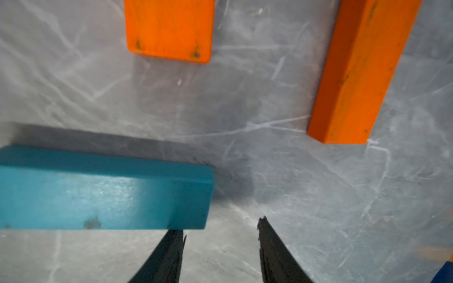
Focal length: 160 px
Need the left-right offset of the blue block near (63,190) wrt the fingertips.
Roughly 6.5 centimeters to the left.
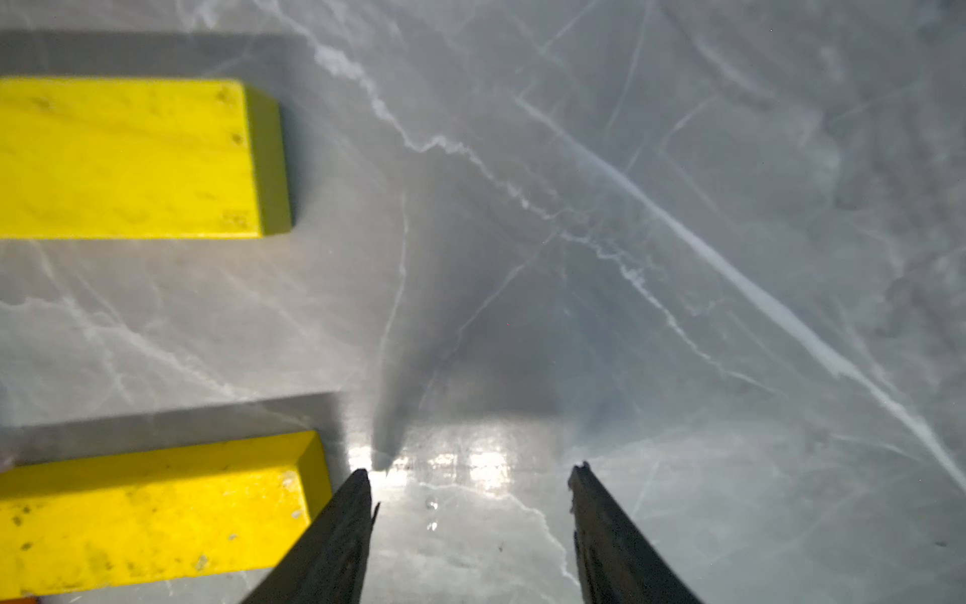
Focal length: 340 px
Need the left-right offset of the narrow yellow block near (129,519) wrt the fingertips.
Roughly 9.3 centimeters to the left.
